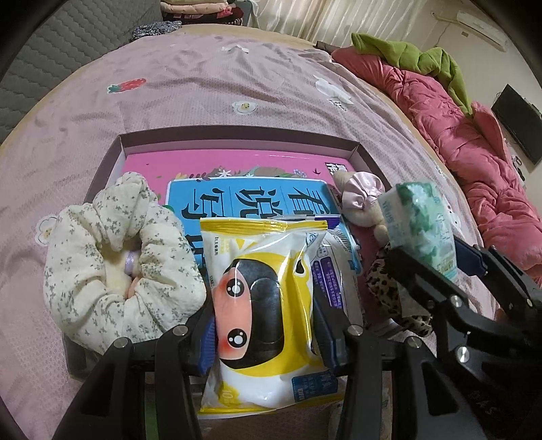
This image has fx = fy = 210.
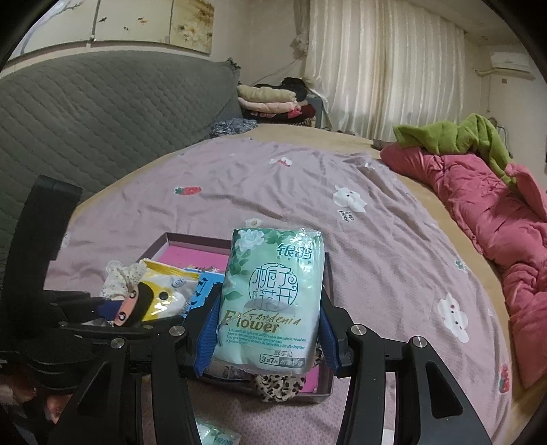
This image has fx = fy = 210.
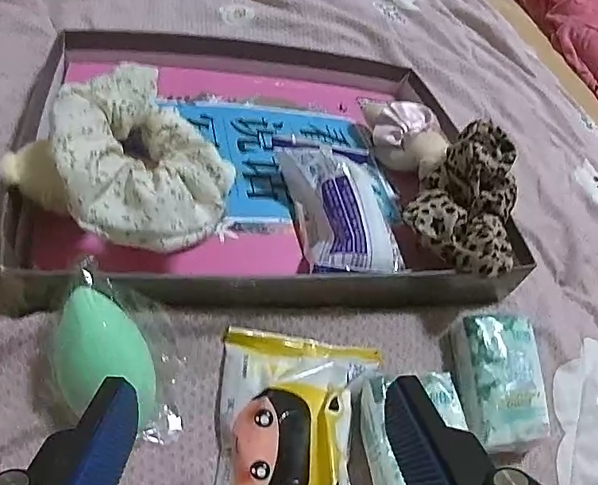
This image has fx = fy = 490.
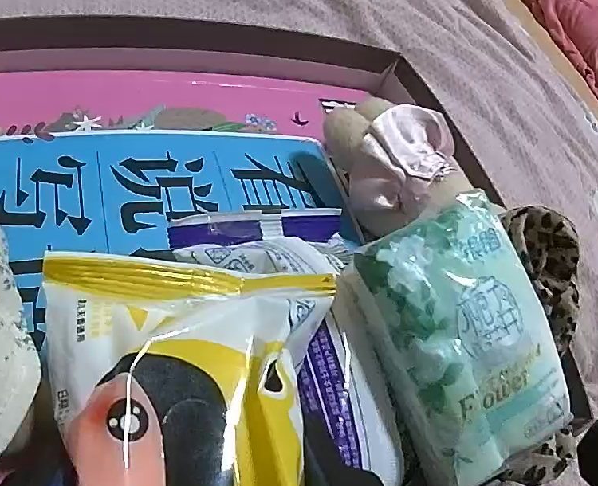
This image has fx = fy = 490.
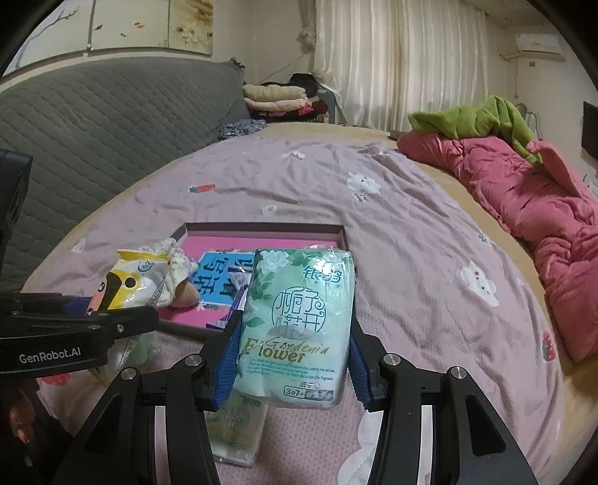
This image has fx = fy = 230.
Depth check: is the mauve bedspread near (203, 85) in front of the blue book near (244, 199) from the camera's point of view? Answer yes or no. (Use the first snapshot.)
No.
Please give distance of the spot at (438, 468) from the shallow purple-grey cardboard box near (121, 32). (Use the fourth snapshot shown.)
Approximately 22 centimeters.
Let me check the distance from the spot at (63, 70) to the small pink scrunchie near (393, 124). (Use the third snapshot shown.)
Approximately 25 centimeters.
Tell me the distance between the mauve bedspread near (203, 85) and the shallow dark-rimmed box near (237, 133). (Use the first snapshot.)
Approximately 17 centimeters.
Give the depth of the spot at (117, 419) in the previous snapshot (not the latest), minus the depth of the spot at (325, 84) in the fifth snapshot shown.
-202 centimeters.
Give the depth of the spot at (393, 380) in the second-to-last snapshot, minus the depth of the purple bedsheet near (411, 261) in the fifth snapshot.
-20 centimeters.
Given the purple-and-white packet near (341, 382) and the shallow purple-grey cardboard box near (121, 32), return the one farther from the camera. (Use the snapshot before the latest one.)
The shallow purple-grey cardboard box.
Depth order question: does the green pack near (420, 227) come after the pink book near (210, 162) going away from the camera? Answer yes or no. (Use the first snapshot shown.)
No.
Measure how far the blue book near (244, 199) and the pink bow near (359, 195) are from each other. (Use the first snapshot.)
Approximately 11 centimeters.
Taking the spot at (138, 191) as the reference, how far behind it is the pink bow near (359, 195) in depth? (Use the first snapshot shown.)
Approximately 9 centimeters.
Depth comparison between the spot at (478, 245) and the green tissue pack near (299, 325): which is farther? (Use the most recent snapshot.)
The spot at (478, 245).
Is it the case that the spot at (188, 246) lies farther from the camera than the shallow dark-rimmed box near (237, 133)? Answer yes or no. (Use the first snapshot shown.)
No.
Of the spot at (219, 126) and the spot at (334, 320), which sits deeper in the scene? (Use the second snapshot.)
The spot at (219, 126).
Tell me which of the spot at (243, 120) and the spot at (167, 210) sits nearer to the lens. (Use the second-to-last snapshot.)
The spot at (167, 210).
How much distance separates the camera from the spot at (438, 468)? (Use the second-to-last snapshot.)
Approximately 12 centimeters.
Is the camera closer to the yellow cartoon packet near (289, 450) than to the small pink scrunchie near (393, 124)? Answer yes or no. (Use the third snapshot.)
Yes.
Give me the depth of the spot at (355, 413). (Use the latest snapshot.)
Approximately 17 centimeters.
